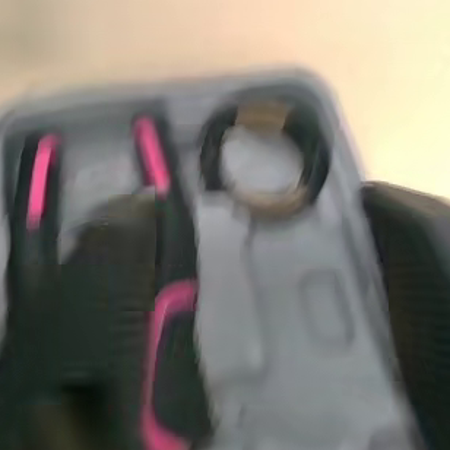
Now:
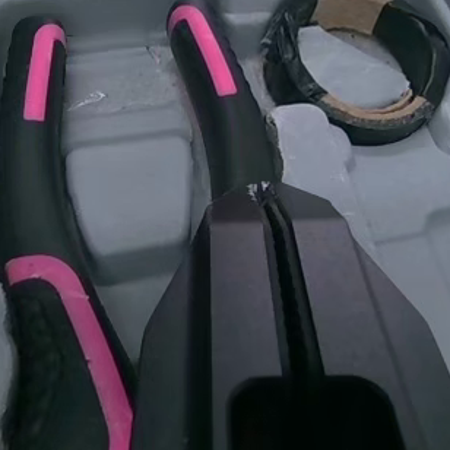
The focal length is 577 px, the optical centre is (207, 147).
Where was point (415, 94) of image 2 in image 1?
[303, 182]
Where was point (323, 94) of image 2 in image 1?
[236, 185]
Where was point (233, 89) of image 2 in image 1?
[169, 188]
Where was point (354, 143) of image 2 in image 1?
[258, 219]
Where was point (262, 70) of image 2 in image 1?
[198, 161]
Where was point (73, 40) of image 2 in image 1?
[64, 140]
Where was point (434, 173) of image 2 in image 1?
[310, 242]
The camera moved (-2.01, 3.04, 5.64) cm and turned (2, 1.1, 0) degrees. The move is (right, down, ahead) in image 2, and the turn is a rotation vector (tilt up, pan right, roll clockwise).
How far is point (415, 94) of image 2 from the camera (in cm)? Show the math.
In image 1: (303, 182)
Lens distortion: small
With the camera's turn undone = (303, 182) rotated by (-2, -1.1, 0) degrees = (292, 202)
Shift in x = 292 - 415 = -123 px
Pixels from centre = 292 - 207 = 85 px
Depth = (focal length * move right - pixels from centre * move ahead) / shift = (577 * (-2.01) - 85 * 5.64) / (-123) = (-1159.77 - 479.4) / (-123) = -1639.17 / (-123) = 13.3 cm
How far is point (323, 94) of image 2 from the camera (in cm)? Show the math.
In image 1: (236, 185)
Lens distortion: small
With the camera's turn undone = (236, 185) rotated by (-2, -1.1, 0) degrees = (225, 205)
Shift in y = 205 - 94 = 111 px
Pixels from centre = 205 - 147 = 58 px
Depth = (focal length * move down - pixels from centre * move ahead) / shift = (577 * 3.04 - 58 * 5.64) / 111 = (1754.08 - 327.12) / 111 = 1426.96 / 111 = 12.9 cm
